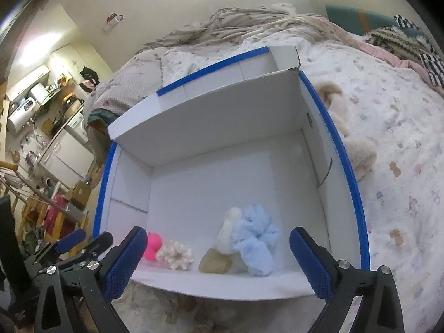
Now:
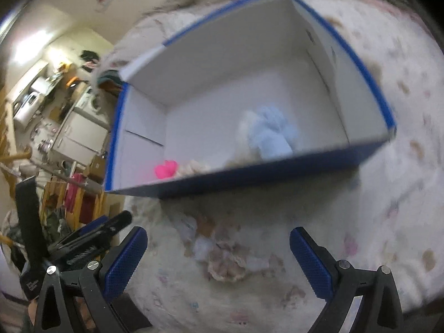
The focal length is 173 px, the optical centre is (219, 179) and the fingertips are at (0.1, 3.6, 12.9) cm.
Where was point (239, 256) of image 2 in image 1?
out of view
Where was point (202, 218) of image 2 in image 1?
[183, 297]
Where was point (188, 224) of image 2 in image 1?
[170, 299]
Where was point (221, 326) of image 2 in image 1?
out of view
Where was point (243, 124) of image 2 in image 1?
[228, 222]
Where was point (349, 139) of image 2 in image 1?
[330, 240]
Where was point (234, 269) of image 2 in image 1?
out of view
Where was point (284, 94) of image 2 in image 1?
[271, 184]
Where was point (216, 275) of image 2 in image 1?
out of view
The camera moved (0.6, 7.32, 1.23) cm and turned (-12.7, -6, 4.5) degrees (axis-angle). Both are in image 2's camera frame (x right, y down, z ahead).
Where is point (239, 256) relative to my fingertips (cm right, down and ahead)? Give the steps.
In image 1: out of view, so can't triangulate
Estimated depth ≈ 16.5 cm
Right of the camera ≈ 2.0 cm
Down from the camera ≈ 7.9 cm
From the fingertips = (right, down, depth) − fingertips = (2.0, 7.9, 16.5) − (0.1, 3.6, 12.9) = (1.9, 4.3, 3.6) cm
Would the fingertips close on that exact spot? no
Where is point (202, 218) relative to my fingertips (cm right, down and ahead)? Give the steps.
In image 1: (183, 297)
Lens distortion: too large to triangulate
Estimated depth ≈ 24.1 cm
Right of the camera = (x − centre x) × depth / focal length = (202 − 219) × 24.1 / 173 = -2.4 cm
Down from the camera = (y − centre y) × depth / focal length = (218 − 179) × 24.1 / 173 = 5.4 cm
From the fingertips = (right, down, depth) − fingertips = (-2.4, 5.4, 24.1) − (0.1, 3.6, 12.9) = (-2.5, 1.8, 11.2) cm
Would the fingertips close on that exact spot? no
